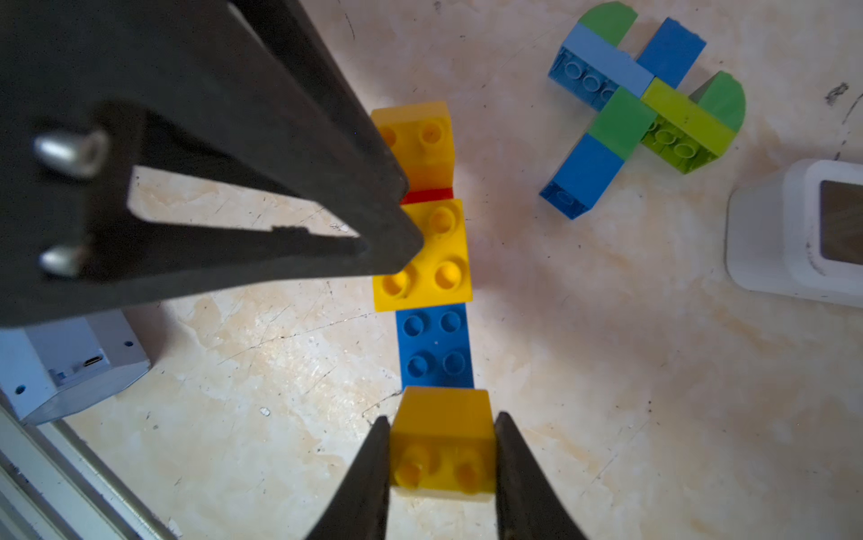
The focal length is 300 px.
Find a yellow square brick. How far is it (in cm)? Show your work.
Location: (442, 434)
Edges: (390, 438), (496, 442)
Apparent span = sqrt((496 - 390)^2 + (442 - 438)^2) = 106 px
True span: about 3.0 cm
Distance = focal length * true span / apparent span = 300 * 3.0 / 106 = 8.5 cm
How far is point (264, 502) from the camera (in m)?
0.222
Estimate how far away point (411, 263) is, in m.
0.096
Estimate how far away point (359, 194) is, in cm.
6.2
